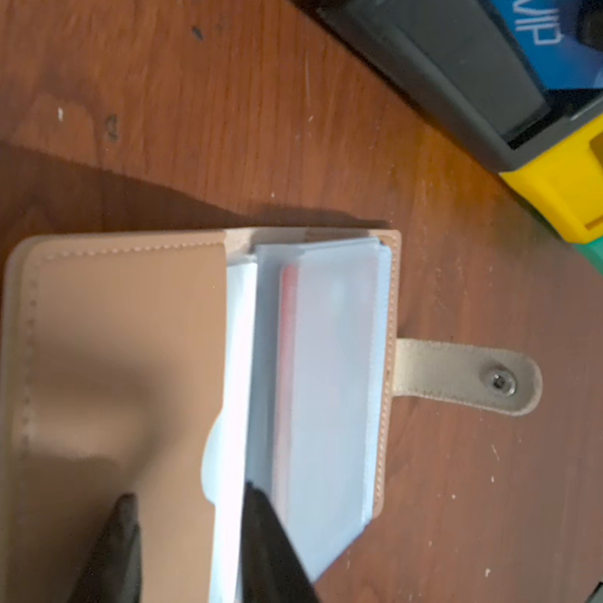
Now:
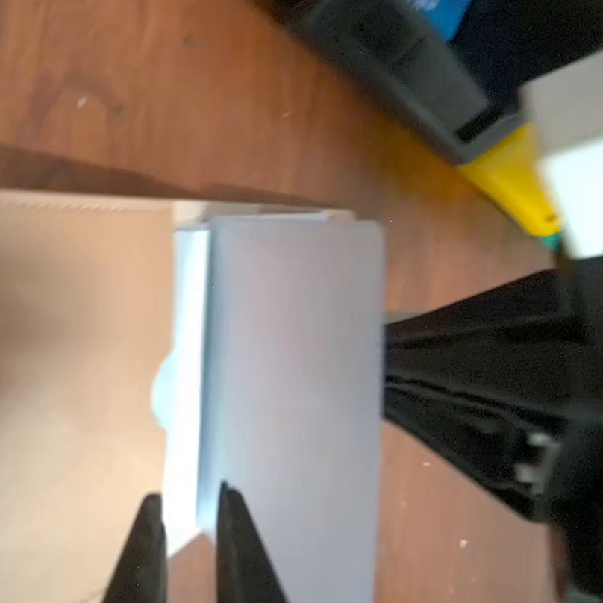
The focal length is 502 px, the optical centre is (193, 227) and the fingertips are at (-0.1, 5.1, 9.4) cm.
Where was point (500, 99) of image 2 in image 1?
[557, 101]
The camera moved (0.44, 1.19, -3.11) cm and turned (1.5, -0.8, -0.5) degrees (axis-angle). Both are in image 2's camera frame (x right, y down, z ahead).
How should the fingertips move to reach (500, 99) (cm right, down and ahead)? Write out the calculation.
Same point in image 1: (557, 101)
Lens distortion: small
Corrected for the turn = (557, 101) rotated by (-1.5, 0.8, 0.5) degrees = (567, 117)
Disparity in x = 567 − 500 = 67 px
Pixels from centre = 567 − 193 = 374 px
Depth = (focal length × move right − pixels from centre × move ahead) / disparity = (502 × 0.44 − 374 × (-3.11)) / 67 = (220.88 − (-1163.14)) / 67 = 1384.02 / 67 = 20.7 cm
Right of the camera ≈ 12.8 cm
Down from the camera ≈ -4.9 cm
Offset = (right, down, depth) − fingertips = (12.8, -4.9, 20.7) − (-0.1, 5.1, 9.4) = (12.9, -10.0, 11.3) cm
Would closing now pinch that exact spot? no
